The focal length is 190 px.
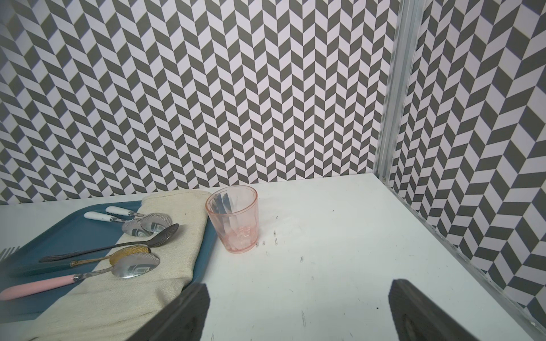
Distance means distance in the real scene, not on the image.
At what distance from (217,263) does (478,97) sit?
45.3 centimetres

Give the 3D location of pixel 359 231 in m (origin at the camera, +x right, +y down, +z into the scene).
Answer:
(0.135, 0.090, 0.332)

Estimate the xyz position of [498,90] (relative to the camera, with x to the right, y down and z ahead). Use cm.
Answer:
(29.7, -11.0, 26.0)

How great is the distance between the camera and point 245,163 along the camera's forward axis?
49.6 centimetres

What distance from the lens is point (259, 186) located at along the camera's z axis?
0.481 meters

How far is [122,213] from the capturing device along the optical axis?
39.6cm

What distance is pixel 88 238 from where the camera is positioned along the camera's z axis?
1.094ft

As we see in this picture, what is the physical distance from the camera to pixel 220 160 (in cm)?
48.7

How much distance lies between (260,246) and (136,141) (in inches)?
15.07

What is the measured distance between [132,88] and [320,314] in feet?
1.683

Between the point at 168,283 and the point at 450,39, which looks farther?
the point at 450,39

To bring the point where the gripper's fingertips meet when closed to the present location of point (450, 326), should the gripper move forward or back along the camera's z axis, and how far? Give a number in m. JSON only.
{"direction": "back", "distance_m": 0.033}

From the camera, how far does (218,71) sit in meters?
0.402

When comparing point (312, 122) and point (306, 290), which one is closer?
point (306, 290)

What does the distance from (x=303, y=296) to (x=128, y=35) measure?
1.688 ft

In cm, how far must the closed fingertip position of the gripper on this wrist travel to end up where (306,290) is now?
17.6

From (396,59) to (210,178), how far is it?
510 mm

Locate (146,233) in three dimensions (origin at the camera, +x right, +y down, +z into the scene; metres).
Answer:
(-0.229, 0.091, 0.323)

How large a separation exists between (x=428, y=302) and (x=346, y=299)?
0.612ft

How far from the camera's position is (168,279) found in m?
0.243

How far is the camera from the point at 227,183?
1.692ft

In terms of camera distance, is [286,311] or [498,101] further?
[498,101]

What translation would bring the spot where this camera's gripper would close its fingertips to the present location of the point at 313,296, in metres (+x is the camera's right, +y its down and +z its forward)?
(0.036, 0.090, 0.144)

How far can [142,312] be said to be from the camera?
0.204 metres

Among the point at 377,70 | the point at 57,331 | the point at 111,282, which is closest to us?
the point at 57,331

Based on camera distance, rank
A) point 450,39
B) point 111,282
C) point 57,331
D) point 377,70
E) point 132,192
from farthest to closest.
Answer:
1. point 132,192
2. point 377,70
3. point 450,39
4. point 111,282
5. point 57,331

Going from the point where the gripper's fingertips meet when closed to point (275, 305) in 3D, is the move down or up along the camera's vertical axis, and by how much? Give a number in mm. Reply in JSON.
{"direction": "down", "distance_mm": 95}
